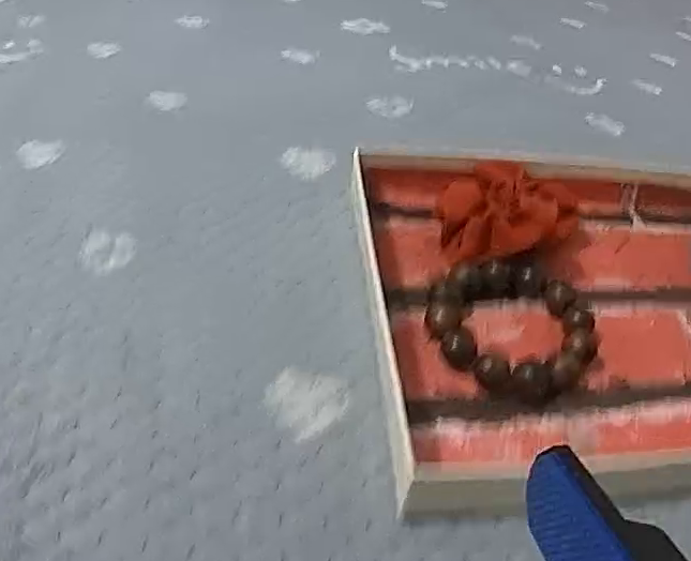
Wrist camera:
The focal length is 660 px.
Query: camera to the point at <169, 200> distance pls
Answer in a sentence.
Result: That's 418mm.
Query: What's the z-distance of the red scrunchie at pixel <506, 212> from the camera? Answer in a sentence.
Result: It's roughly 365mm from the lens.
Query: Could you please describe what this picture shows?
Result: A shallow tray with a red, dark-striped inside holds a brown beaded bracelet and a gathered red fabric item, resting on a grey surface with white markings, with a gripper finger at the bottom edge.
Query: closer one? the point at <195, 46> / the point at <511, 226>
Answer in a sentence.
Result: The point at <511, 226> is nearer.
Query: Guess how far the shallow tray at pixel <661, 485> is from the lens. Tell me briefly.
Result: 265mm, roughly.
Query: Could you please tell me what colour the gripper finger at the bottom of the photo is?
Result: The gripper finger is blue and black.
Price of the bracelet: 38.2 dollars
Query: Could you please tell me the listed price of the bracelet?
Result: The listed price of the bracelet is 38.2 dollars.
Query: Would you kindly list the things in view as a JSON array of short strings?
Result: ["shallow tray", "beaded bracelet", "red scrunchie-like fabric item", "grey patterned cloth", "gripper finger"]
